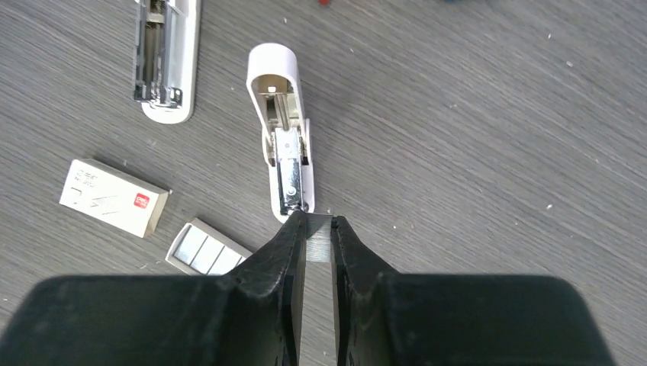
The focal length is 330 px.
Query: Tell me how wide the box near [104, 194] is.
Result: 0.032 m
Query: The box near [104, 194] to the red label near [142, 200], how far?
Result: 0.023 m
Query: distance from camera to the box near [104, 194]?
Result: 0.199 m
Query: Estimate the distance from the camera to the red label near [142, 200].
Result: 0.200 m
